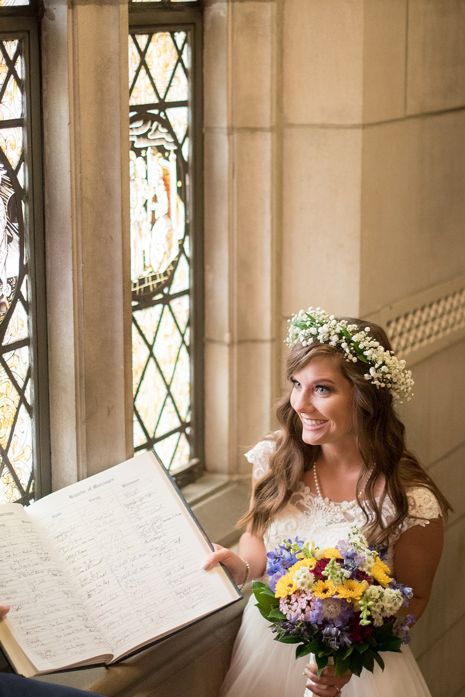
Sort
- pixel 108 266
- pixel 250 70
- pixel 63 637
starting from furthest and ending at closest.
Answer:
pixel 250 70 > pixel 108 266 > pixel 63 637

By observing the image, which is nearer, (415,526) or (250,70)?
(415,526)

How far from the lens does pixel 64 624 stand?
245 centimetres

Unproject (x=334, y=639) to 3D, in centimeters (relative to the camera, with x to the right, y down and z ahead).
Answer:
(22, 62, 241)

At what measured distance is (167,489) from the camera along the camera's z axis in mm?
2786

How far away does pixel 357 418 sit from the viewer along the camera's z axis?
2.87m

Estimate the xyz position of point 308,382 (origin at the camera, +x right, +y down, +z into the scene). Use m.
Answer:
(0.19, 0.08, 2.85)

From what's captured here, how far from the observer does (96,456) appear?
9.56 feet

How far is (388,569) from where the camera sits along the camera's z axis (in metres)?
2.61

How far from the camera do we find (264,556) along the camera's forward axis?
118 inches

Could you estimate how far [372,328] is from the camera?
9.53 feet

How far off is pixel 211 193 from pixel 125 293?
72 centimetres

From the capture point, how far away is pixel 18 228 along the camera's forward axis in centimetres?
279

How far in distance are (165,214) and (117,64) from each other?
646 millimetres

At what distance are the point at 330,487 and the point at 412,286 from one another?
1046mm

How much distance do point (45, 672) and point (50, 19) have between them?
1.52 metres

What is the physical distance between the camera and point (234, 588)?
2.64 metres

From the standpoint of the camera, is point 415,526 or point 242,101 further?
point 242,101

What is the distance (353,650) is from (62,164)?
1336 mm

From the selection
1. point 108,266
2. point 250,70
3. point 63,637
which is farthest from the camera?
point 250,70

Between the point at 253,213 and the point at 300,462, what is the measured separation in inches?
33.6

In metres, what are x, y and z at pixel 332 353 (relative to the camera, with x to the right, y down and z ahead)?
(0.25, 0.01, 2.84)

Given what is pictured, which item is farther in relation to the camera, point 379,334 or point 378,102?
point 378,102
